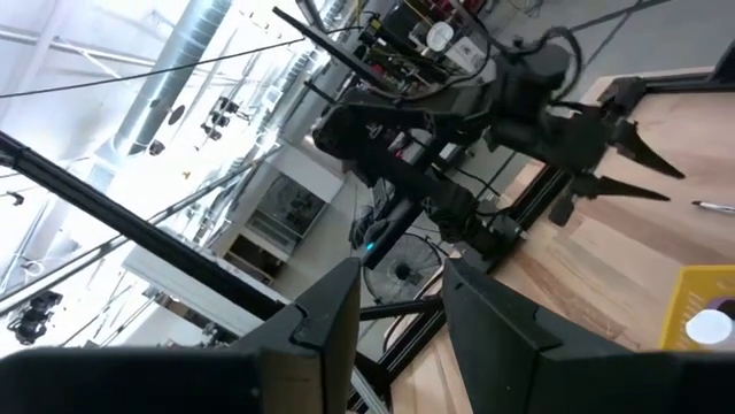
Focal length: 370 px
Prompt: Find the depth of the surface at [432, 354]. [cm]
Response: 70.9 centimetres

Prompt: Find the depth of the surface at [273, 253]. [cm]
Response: 508.4 centimetres

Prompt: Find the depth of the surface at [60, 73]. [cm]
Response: 267.6 centimetres

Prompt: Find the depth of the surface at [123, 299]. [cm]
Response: 470.1 centimetres

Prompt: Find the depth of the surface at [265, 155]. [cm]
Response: 499.8 centimetres

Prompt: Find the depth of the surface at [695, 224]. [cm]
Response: 41.9 centimetres

